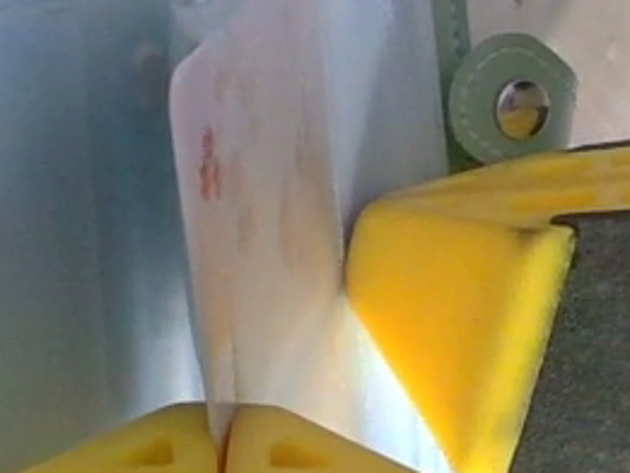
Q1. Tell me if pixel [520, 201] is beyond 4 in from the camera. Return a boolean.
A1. true

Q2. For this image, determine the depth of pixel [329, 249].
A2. 13.6 cm

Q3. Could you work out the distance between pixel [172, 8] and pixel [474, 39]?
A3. 7.0 cm

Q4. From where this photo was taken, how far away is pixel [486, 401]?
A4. 11.6 cm

